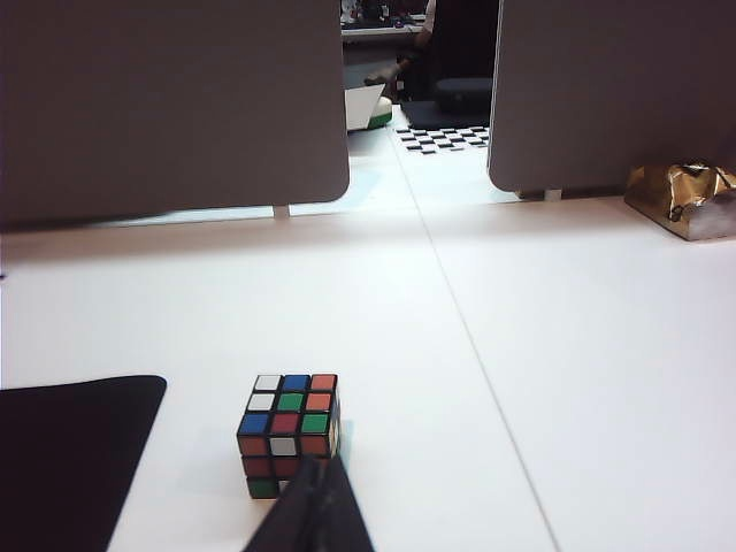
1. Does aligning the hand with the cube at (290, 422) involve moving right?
Nope
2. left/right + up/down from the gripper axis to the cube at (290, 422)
In the gripper frame, pointing the fingers straight at the cube at (290, 422) calls for a shift of 0.047 m left and 0.168 m down.
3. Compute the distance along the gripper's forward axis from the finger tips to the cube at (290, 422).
Measured along the approach axis, the fingertips are short of the cube at (290, 422) by 0.167 m.
